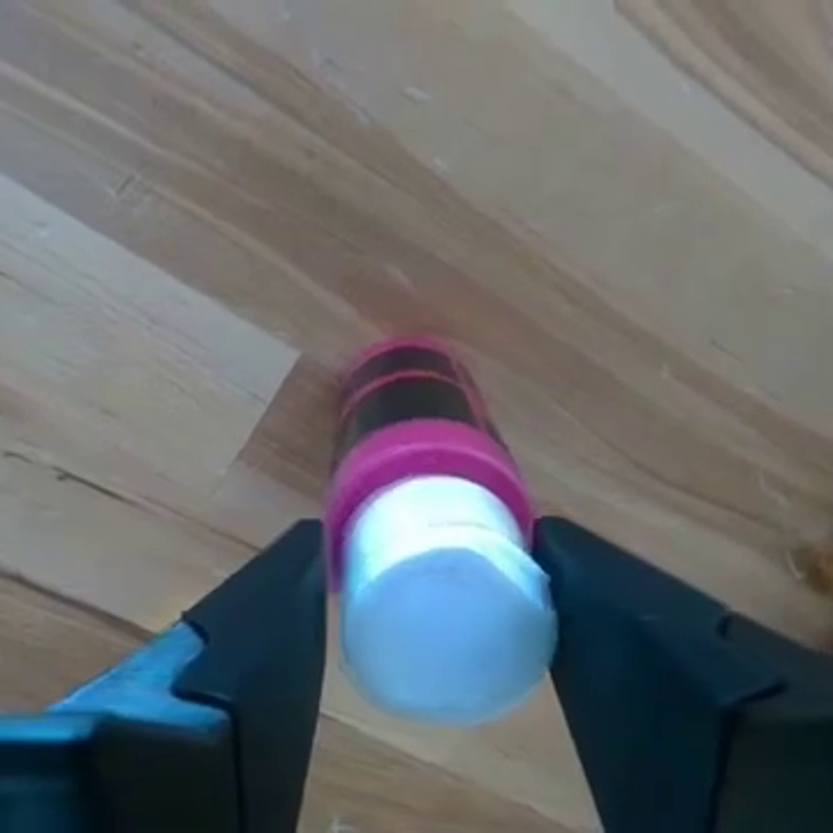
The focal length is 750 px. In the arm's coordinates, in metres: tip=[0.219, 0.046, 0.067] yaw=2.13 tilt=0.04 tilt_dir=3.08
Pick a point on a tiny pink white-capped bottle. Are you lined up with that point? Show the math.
Tiny pink white-capped bottle: at (413, 500)
Where the gripper would land: (444, 543)
Offset right in the image ≈ -0.005 m
Offset up in the image ≈ 0.010 m
Image right, in the arm's axes = (cos(yaw), sin(yaw)) = (cos(2.13), sin(2.13)) = (-0.531, 0.848)
Image up, in the arm's axes = (-sin(yaw), cos(yaw)) = (-0.848, -0.531)
Move = offset right * image right + offset up * image up = -0.005 * (-0.531, 0.848) + 0.010 * (-0.848, -0.531) = (-0.006, -0.010) m
New position = tip + move = (0.219, 0.046) + (-0.006, -0.010) = (0.213, 0.036) m
Distance to move = sqrt((-0.006)^2 + (-0.010)^2) = 0.012 m
Lined up (within 0.02 m)? 0.012 < 0.02, so yes
